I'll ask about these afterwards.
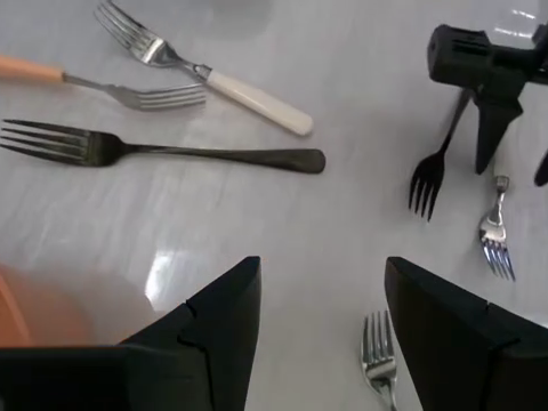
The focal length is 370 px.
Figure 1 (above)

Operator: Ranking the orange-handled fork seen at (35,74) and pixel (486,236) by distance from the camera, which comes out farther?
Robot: Pixel (486,236)
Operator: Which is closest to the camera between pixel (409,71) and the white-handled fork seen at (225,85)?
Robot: The white-handled fork seen at (225,85)
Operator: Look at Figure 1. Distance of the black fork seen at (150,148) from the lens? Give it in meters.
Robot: About 0.266 m
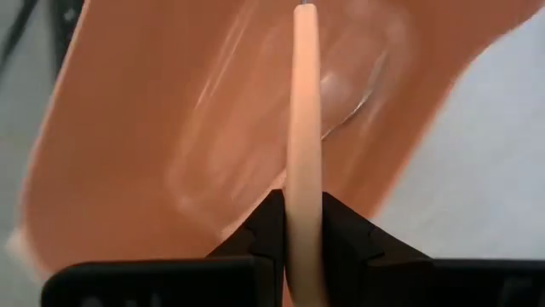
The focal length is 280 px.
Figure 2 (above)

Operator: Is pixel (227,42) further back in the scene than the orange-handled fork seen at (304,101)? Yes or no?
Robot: Yes
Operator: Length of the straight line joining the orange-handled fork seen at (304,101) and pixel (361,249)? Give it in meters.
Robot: About 0.066 m
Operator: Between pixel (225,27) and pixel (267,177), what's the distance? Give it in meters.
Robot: About 0.141 m
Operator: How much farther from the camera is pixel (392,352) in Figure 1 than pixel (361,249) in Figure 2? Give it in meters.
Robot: 0.195 m
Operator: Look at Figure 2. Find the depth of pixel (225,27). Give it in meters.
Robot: About 0.248 m
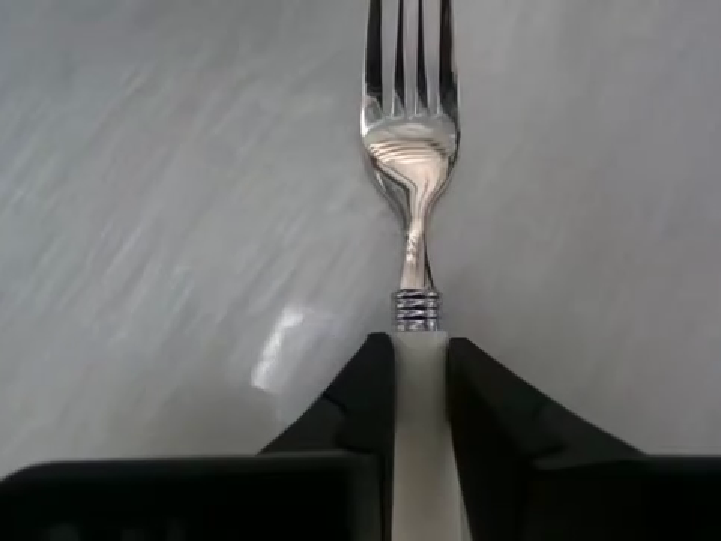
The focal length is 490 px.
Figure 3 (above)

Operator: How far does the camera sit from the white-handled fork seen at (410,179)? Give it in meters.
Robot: About 0.104 m
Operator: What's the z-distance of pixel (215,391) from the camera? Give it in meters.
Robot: About 0.108 m
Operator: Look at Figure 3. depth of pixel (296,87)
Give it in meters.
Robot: About 0.108 m
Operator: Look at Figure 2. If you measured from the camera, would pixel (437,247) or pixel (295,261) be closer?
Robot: Pixel (295,261)
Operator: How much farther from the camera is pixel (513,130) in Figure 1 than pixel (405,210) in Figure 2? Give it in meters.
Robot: 0.099 m
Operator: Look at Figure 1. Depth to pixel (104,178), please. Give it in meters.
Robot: About 0.261 m
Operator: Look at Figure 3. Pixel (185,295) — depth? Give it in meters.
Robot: About 0.108 m
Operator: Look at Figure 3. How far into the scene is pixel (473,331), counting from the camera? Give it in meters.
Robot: About 0.104 m
